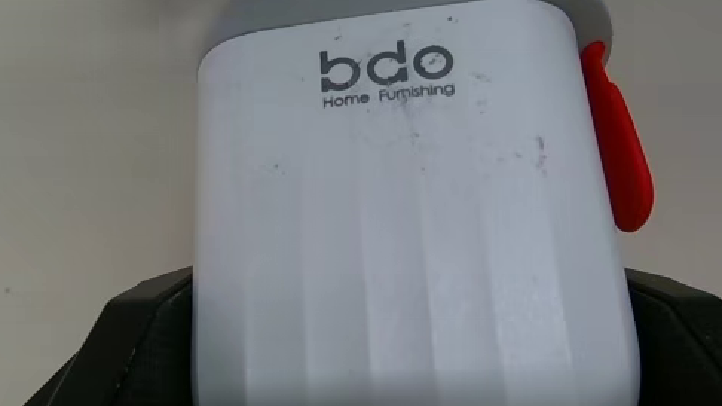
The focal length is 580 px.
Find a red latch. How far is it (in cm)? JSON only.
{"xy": [627, 174], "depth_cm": 9.3}
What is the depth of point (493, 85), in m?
0.08
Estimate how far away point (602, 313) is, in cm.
7.0
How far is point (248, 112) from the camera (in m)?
0.08
